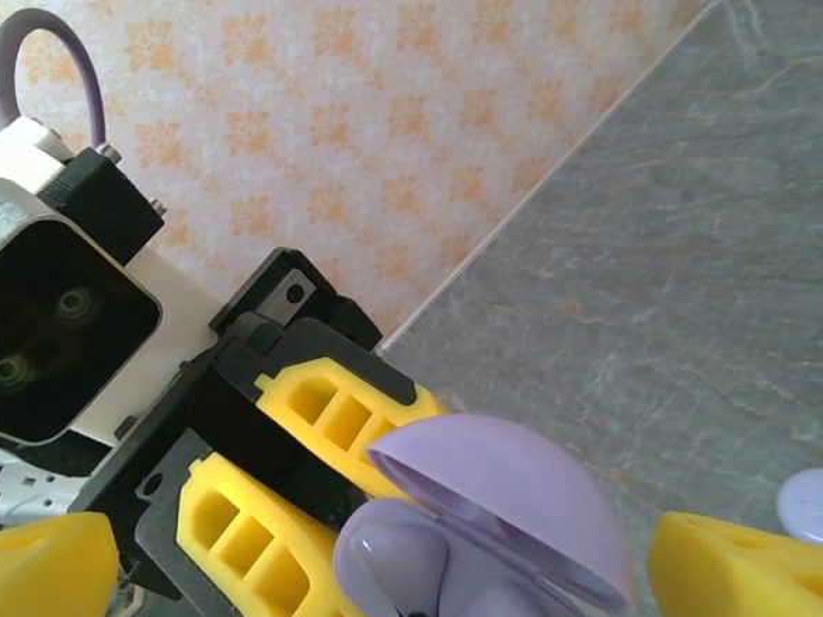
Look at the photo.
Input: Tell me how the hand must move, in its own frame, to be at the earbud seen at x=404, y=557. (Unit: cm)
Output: 0.4 cm to the right, 0.1 cm down and 0.3 cm back.
